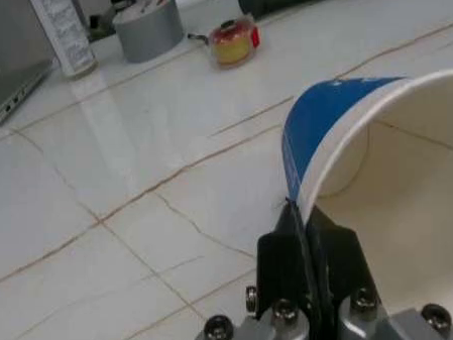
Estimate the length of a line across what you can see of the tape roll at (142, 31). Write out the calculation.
Physical size ≈ 9.8 cm
Edges: (120, 40), (179, 16)
Size in the image = √((179 - 120)² + (40 - 16)²) = 64 px
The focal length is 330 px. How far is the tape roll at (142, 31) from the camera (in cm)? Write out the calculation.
Depth = focal length × physical size / size in the image = 330 × 9.8 / 64 = 50.5 cm
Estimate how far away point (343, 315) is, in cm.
8.9
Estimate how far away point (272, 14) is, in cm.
50.5
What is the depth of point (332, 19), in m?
0.43
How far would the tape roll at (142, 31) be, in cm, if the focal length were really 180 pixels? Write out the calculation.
Depth = focal length × physical size / size in the image = 180 × 9.8 / 64 = 27.6 cm
